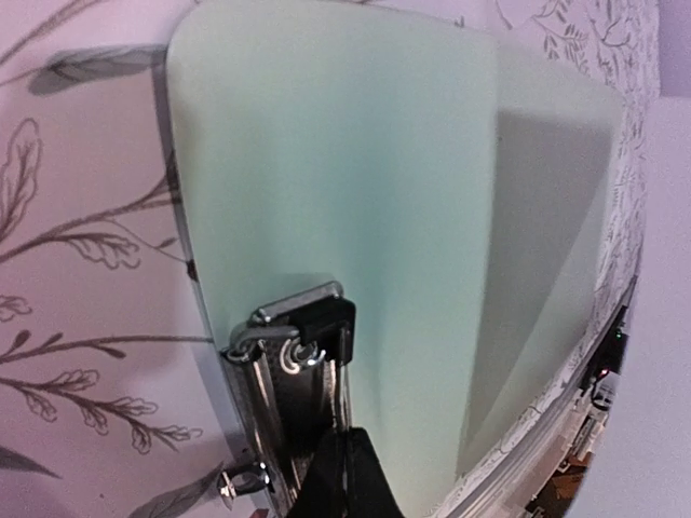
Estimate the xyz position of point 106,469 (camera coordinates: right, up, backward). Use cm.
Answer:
(-5.1, -4.7, -5.9)

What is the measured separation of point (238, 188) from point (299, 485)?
0.196ft

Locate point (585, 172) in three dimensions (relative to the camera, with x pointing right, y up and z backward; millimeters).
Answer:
(143, 48, -181)

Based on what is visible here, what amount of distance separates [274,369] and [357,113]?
5.7cm

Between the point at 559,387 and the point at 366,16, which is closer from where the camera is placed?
the point at 366,16

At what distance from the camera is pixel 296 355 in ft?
0.250

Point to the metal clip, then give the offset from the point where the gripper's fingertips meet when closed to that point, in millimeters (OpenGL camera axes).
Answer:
[292, 337], offset (-11, 35, 19)

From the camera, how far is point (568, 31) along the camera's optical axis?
132mm

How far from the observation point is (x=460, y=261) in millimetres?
115

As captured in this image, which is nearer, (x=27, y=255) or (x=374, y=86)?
(x=27, y=255)

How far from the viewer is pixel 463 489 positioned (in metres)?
0.212

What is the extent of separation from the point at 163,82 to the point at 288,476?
95 mm

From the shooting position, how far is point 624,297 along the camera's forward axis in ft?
1.606

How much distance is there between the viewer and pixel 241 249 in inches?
2.66

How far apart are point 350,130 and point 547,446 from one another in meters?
0.520

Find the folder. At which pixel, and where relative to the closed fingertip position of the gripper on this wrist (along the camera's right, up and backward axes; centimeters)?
[324,162], offset (-0.4, 7.1, 1.9)

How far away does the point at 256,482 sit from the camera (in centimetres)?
8.5

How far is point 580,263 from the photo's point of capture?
0.720ft

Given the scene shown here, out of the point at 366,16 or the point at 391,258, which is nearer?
the point at 366,16
